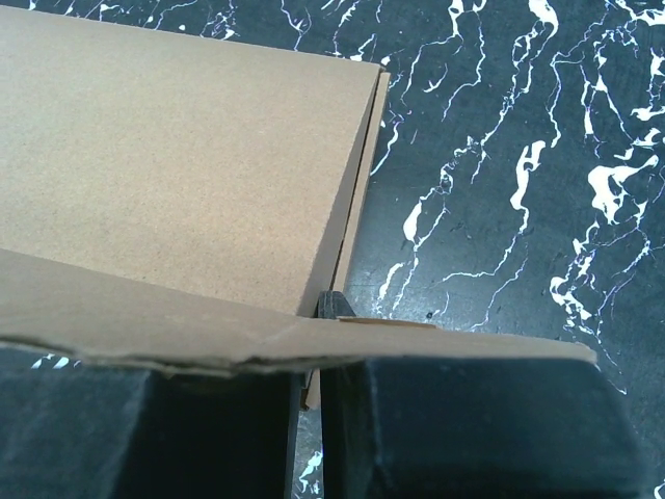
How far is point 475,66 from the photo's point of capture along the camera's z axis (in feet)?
0.949

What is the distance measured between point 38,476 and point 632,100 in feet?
1.177

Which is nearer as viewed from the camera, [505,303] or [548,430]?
[548,430]

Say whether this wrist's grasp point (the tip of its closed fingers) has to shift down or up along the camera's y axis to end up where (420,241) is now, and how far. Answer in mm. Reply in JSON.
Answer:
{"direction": "up", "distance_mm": 24}

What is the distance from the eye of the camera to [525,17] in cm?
29.6

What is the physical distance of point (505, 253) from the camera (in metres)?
0.261

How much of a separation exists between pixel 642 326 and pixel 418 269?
141 millimetres

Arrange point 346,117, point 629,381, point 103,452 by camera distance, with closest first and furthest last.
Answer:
point 103,452 → point 346,117 → point 629,381

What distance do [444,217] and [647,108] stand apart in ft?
0.532

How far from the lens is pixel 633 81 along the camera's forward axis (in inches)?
11.09

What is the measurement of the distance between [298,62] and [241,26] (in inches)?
4.73

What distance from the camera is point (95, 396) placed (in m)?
0.032

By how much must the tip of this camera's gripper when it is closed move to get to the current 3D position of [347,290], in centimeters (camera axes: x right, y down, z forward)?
(1.7, 0.7, 11.0)

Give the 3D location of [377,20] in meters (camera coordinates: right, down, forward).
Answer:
(0.033, -0.172, 0.300)

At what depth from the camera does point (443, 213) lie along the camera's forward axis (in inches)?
10.55

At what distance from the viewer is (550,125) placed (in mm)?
278

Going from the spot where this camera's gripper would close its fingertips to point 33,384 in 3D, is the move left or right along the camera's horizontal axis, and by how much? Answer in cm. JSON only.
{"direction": "left", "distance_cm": 1.6}

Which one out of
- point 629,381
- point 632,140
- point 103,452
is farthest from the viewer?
point 632,140

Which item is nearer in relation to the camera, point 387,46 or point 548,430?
point 548,430

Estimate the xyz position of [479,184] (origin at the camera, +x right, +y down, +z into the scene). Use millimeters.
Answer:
(97, -46, 271)

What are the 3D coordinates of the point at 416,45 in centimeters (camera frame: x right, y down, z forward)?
(6.0, -15.1, 29.5)

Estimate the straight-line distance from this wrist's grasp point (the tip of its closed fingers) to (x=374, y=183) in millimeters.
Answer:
144

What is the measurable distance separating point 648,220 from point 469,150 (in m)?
0.123

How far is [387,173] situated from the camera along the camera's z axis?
275 millimetres

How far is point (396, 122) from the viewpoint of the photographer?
0.283 m
